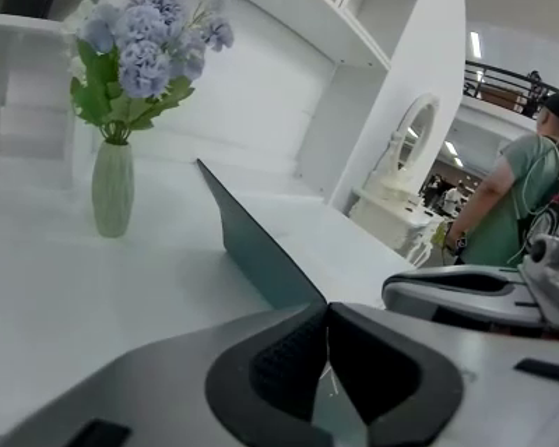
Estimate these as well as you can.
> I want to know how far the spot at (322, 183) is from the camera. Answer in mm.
774
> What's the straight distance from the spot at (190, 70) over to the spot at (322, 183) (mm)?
648
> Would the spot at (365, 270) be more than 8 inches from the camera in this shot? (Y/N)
Y
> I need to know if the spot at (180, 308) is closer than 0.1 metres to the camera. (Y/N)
N
